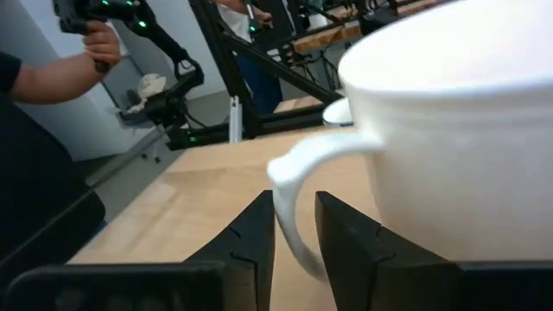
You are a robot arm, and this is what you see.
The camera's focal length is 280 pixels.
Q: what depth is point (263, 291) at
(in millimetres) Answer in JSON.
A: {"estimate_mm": 69}
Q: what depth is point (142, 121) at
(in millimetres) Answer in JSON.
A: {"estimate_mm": 3424}
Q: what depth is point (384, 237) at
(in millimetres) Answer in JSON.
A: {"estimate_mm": 71}
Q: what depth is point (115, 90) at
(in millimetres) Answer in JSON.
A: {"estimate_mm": 3361}
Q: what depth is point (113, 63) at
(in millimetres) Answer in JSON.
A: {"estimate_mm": 715}
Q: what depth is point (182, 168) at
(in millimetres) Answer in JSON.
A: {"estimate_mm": 298}
